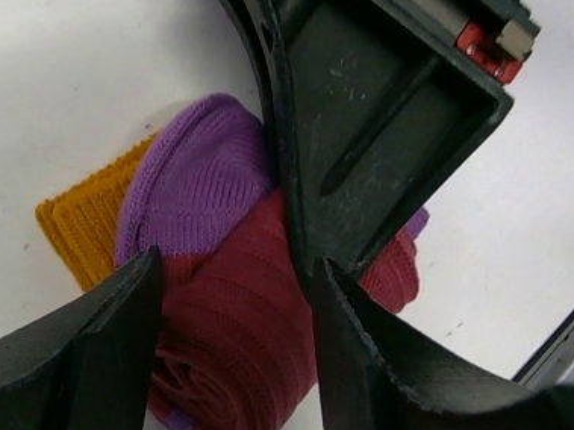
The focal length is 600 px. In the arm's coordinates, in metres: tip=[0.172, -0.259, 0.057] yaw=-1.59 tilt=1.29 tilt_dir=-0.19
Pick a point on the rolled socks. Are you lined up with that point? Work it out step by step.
Rolled socks: at (232, 353)
Going straight down, the gripper lands at: (218, 275)
Error right in the picture: about 0.001 m
Error up in the picture: about -0.021 m
Picture right, in the arm's axes = (cos(yaw), sin(yaw)) = (cos(-1.59), sin(-1.59)) = (-0.019, -1.000)
Picture up, in the arm's axes = (-sin(yaw), cos(yaw)) = (1.000, -0.019)
Move = error right * picture right + error up * picture up = 0.001 * (-0.019, -1.000) + (-0.021) * (1.000, -0.019) = (-0.021, -0.001) m
New position = tip + move = (0.172, -0.259) + (-0.021, -0.001) = (0.151, -0.260) m
Distance to move = sqrt((-0.021)^2 + (-0.001)^2) = 0.021 m
Lined up (within 0.02 m)? 0.021 >= 0.02, so no
